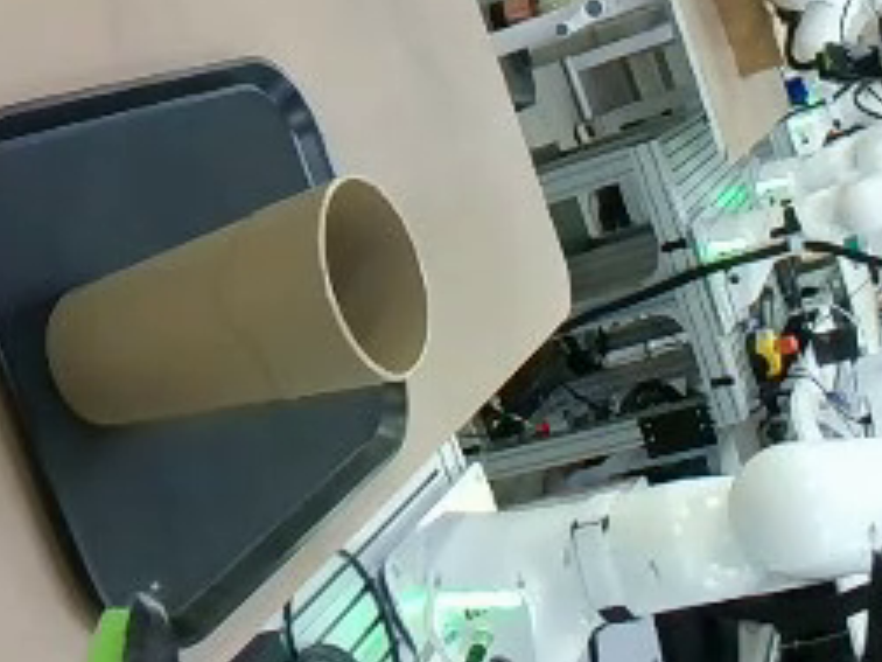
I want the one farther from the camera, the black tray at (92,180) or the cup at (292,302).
The black tray
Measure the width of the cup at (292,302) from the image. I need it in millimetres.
Approx. 74 millimeters
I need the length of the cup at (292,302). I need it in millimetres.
Approx. 172 millimeters
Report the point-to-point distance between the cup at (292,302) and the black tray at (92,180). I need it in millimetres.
Approx. 183 millimeters
